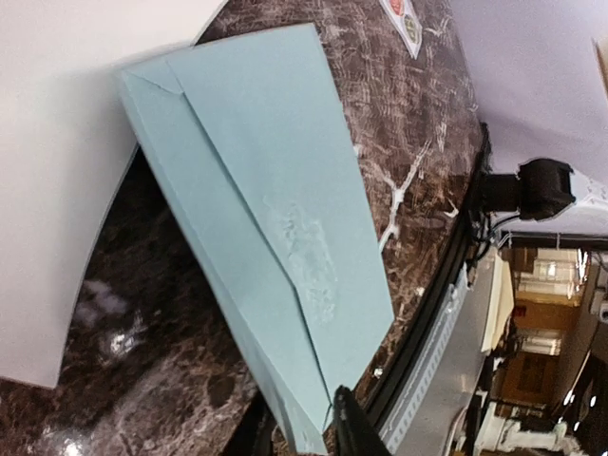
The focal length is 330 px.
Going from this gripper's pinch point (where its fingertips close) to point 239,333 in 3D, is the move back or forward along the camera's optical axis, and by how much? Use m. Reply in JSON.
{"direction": "forward", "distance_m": 0.042}

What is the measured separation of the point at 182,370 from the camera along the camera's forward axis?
11.6 centimetres

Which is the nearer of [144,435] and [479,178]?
[144,435]

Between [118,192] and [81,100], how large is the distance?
0.034 m

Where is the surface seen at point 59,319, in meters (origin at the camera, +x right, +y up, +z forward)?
(-0.075, -0.029, 0.082)

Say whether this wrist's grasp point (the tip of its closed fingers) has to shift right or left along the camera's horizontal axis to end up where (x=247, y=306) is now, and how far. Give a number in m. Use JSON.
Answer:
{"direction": "left", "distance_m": 0.023}

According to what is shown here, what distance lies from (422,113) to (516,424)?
3.247ft

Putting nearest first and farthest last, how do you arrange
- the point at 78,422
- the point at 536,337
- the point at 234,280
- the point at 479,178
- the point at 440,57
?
1. the point at 78,422
2. the point at 234,280
3. the point at 440,57
4. the point at 479,178
5. the point at 536,337

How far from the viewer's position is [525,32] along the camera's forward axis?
1.349 ft

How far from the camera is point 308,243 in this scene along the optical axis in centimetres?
16.3

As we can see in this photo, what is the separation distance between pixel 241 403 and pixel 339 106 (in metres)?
0.165

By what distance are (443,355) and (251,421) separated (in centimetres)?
36.5

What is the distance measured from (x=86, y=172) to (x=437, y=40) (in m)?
0.425

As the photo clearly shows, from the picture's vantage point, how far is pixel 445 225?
0.340m

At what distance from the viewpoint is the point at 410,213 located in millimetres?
266

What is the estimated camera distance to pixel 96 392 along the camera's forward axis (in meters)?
0.089

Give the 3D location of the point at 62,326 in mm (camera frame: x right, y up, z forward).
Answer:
(-74, -31, 82)

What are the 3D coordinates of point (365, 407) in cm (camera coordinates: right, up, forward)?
(5.4, -14.0, 22.6)

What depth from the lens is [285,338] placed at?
155mm

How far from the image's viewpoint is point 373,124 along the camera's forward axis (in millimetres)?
217

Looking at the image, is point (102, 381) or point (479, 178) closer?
point (102, 381)

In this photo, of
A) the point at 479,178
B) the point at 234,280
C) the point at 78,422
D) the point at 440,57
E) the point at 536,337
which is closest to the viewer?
the point at 78,422

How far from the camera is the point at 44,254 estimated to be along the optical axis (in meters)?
0.079

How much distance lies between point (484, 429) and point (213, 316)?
39.45 inches

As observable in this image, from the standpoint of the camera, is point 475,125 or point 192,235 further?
point 475,125

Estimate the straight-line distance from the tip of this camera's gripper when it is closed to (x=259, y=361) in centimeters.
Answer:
5.5

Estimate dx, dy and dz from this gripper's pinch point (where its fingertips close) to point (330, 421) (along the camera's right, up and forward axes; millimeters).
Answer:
(20, -71, 94)
